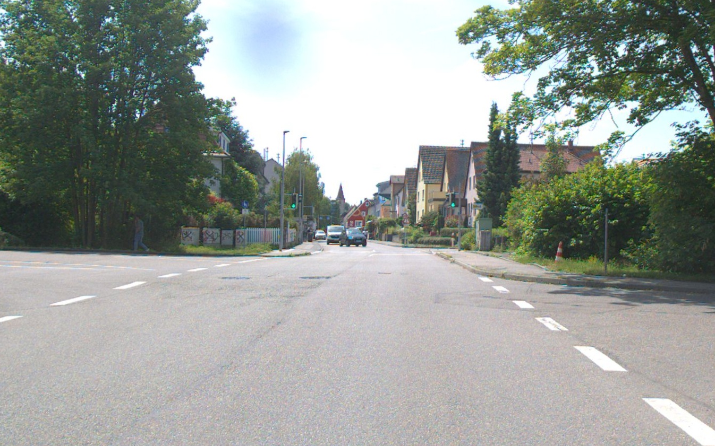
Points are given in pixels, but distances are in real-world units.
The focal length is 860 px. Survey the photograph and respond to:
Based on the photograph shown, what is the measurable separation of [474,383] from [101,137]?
3533cm

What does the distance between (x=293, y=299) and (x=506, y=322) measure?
447cm

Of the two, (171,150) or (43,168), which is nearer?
(43,168)

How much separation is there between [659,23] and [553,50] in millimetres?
2842

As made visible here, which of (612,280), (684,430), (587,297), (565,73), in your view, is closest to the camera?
(684,430)

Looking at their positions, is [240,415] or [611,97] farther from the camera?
[611,97]

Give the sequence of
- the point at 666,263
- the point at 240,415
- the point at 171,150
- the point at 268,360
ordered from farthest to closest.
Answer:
the point at 171,150
the point at 666,263
the point at 268,360
the point at 240,415

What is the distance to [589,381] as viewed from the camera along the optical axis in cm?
812

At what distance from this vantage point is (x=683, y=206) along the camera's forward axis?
851 inches

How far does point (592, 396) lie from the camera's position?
294 inches

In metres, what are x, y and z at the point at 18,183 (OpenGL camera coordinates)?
(-16.45, 1.83, -43.27)

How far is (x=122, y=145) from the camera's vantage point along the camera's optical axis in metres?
40.5

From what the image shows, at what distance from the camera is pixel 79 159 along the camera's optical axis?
42889 millimetres

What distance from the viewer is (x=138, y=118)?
45.4m

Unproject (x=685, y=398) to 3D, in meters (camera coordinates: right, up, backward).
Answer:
(2.87, -1.47, -7.34)

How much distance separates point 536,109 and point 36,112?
24.6m

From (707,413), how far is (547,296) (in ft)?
35.2

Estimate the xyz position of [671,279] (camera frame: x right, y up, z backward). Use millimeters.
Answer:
(7699, -1322, -20528)

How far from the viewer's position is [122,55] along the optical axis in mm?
43597

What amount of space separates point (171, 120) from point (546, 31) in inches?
928

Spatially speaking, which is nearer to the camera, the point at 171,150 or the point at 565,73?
the point at 565,73

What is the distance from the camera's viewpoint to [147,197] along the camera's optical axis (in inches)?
1647

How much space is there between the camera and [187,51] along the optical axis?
155ft
